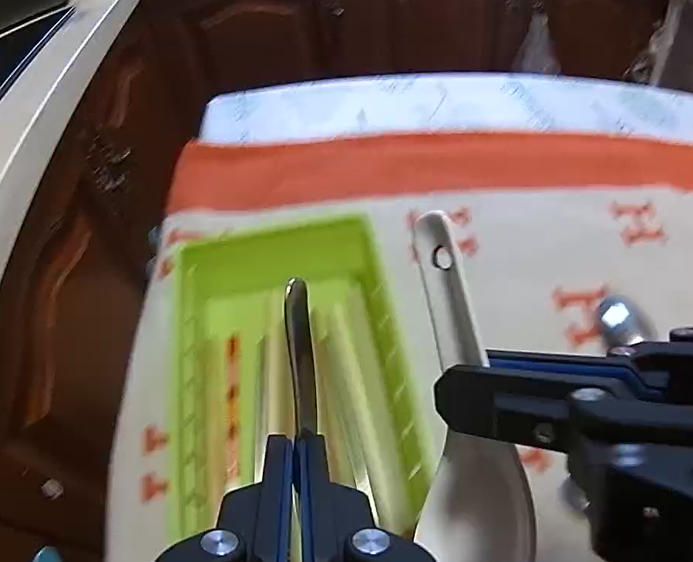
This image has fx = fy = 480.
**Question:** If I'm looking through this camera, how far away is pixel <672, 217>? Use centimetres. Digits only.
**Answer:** 34.3

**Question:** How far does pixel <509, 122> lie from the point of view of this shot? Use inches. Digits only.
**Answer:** 17.0

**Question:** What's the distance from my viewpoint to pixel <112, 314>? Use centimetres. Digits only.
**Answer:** 47.0

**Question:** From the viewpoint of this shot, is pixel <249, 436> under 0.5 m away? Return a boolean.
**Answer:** true

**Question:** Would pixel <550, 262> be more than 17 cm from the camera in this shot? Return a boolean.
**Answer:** true

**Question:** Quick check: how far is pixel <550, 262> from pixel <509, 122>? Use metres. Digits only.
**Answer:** 0.186

